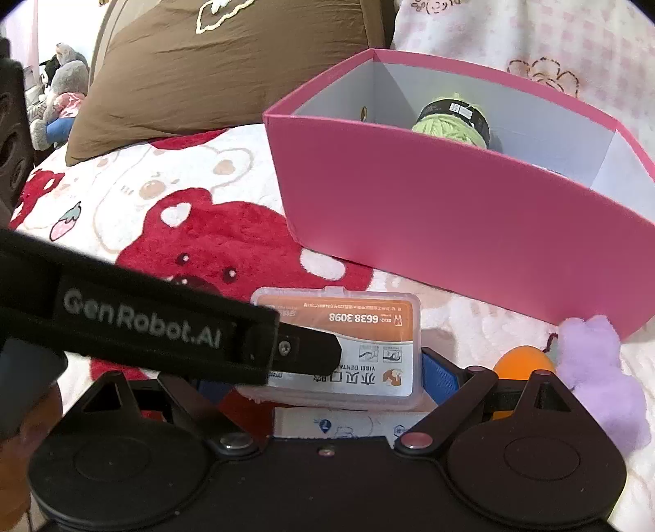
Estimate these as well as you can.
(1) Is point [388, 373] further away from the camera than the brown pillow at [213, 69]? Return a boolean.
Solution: False
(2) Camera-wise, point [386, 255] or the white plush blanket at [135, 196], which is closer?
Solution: Point [386, 255] is in front.
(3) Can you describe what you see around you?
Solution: I'm looking at a bed with a white, red and beige cover printed with cartoon bears, with a brown pillow and stuffed toys toward the back. An open pink box with a light green roll inside sits on the bed, and a small clear plastic case with an orange and white label lies in front of it. My black gripper is in the foreground, with a purple plush-like item and a rounded orange object near its right side.
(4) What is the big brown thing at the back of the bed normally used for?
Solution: It is a pillow, normally used to support the head or back while resting.
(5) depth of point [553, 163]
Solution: That's 24.7cm.
